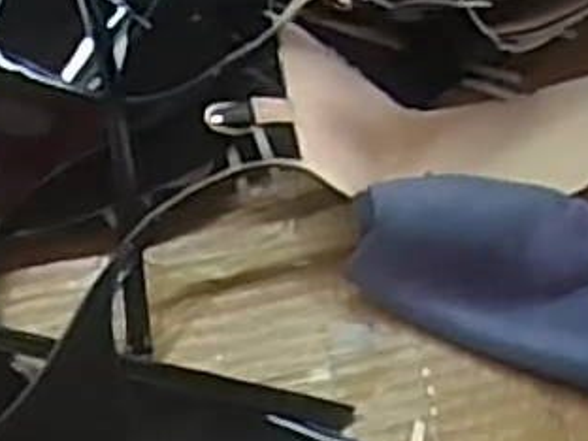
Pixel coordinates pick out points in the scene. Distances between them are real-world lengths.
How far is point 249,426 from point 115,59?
154 millimetres

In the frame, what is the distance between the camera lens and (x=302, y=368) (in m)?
0.43

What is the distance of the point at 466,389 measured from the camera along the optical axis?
423mm

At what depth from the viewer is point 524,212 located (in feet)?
1.40

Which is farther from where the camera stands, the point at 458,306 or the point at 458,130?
the point at 458,130

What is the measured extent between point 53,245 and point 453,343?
0.16 meters

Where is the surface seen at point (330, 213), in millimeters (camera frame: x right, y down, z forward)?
(15, -3, 470)

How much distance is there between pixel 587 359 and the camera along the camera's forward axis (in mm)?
411

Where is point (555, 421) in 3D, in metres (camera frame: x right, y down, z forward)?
(0.097, 0.075, 0.416)

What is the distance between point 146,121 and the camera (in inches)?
17.82

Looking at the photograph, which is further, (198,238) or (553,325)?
(198,238)

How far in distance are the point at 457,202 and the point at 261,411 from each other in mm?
107

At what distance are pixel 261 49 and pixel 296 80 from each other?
0.02m

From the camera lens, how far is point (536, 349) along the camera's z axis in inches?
16.36

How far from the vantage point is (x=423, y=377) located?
426 mm

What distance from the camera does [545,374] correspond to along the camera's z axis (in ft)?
1.39

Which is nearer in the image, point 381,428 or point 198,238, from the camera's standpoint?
point 381,428

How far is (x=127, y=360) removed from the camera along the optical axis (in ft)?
1.37

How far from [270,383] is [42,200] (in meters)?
0.12

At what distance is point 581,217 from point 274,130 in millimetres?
127

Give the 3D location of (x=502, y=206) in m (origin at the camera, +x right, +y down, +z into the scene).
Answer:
(0.079, -0.005, 0.428)
